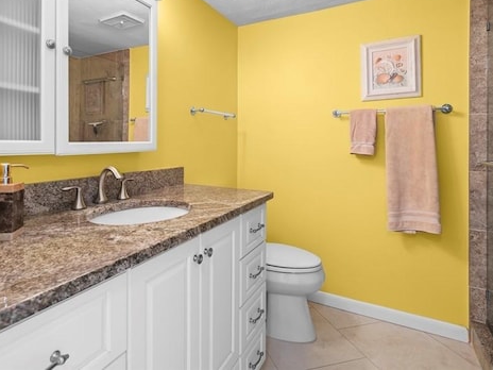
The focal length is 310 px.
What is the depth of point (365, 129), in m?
2.05
